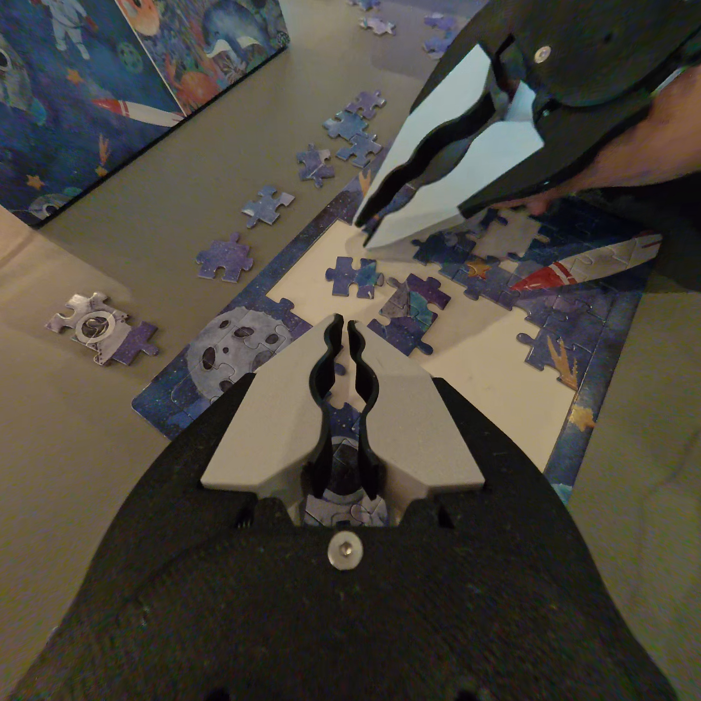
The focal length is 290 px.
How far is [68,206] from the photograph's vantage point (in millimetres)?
216

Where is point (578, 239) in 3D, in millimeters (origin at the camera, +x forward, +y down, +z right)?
(212, -80, 165)

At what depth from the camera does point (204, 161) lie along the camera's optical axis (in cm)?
23.8

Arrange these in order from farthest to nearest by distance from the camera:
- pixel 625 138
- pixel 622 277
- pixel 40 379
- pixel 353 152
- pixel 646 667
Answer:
1. pixel 353 152
2. pixel 622 277
3. pixel 40 379
4. pixel 625 138
5. pixel 646 667

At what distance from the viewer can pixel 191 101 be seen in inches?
9.94

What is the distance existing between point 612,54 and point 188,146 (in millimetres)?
274

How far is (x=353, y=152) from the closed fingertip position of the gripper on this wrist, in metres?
0.175

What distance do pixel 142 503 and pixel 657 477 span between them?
22.4 centimetres

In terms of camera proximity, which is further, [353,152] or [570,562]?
[353,152]

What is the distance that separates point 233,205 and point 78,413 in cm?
16.6

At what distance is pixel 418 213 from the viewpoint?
161 mm

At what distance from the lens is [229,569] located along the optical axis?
4.8cm

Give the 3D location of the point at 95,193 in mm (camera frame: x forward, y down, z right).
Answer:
(222, -118, -192)

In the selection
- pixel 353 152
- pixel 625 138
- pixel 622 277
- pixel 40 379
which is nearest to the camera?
pixel 625 138

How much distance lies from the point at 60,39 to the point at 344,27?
27.2 cm

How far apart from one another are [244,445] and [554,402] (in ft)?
0.557

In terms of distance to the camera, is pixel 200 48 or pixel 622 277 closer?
pixel 622 277

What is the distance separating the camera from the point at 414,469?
68mm

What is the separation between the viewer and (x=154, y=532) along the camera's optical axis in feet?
0.184

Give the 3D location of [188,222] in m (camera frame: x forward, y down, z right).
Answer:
(0.213, -0.093, -0.118)

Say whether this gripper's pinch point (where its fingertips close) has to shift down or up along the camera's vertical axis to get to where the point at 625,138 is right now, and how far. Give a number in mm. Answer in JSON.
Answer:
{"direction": "up", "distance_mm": 86}

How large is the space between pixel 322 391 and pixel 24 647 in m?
0.172

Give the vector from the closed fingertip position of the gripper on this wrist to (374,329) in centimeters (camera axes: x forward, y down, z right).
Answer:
(2.9, 0.1, 1.5)

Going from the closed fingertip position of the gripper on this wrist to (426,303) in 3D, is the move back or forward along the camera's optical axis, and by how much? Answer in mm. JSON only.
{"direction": "forward", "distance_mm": 37}

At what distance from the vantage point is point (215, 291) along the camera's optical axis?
7.53 inches

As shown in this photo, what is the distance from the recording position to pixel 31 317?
18.1 centimetres

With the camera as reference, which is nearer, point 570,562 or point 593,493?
point 570,562
